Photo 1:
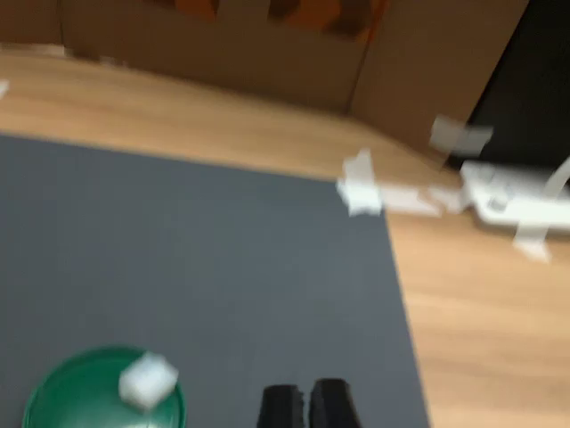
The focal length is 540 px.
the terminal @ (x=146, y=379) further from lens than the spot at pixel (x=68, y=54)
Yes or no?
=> No
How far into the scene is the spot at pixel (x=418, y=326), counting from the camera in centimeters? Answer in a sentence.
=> I'd say 40.6 cm.
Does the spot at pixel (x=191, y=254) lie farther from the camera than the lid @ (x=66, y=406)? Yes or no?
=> Yes
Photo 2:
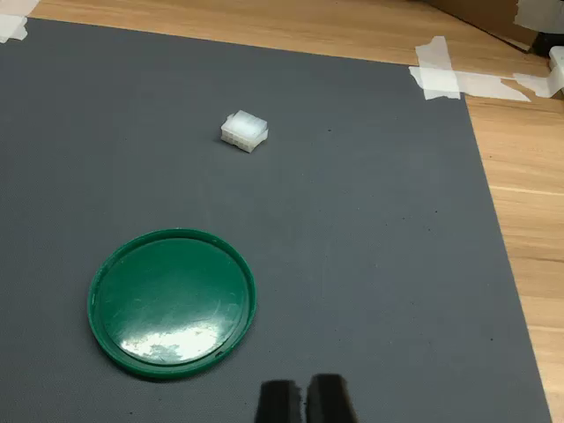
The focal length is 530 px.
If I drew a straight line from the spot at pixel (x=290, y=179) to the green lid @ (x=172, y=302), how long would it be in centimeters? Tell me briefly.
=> Looks like 12.0 cm.
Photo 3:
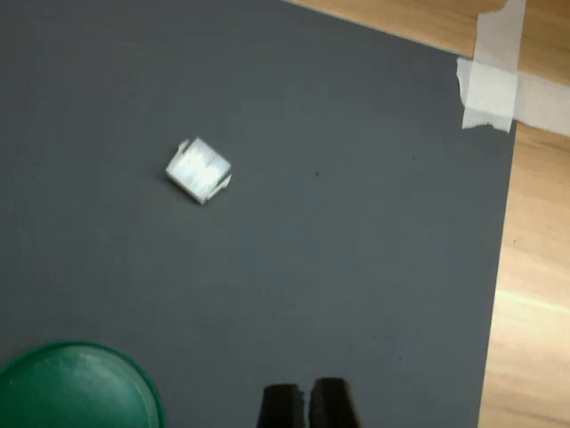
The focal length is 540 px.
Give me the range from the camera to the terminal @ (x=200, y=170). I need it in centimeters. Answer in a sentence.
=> It's about 27.6 cm away.
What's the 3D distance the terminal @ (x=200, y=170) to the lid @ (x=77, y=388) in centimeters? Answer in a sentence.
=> It's about 11.8 cm.
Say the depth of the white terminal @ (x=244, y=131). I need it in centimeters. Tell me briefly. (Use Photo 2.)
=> Maybe 36.8 cm.
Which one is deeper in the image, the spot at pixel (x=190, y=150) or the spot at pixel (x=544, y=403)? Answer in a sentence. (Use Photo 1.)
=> It's the spot at pixel (x=190, y=150).
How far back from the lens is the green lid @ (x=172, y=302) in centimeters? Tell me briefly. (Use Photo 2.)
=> About 28.6 cm.
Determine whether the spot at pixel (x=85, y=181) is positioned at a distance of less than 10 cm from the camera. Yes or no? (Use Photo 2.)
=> No
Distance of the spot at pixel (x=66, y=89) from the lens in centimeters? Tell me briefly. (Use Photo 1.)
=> Depth: 54.2 cm.
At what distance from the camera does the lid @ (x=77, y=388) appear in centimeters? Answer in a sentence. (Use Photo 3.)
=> I'd estimate 25.3 cm.
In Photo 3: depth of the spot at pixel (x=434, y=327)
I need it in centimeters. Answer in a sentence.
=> I'd estimate 29.2 cm.
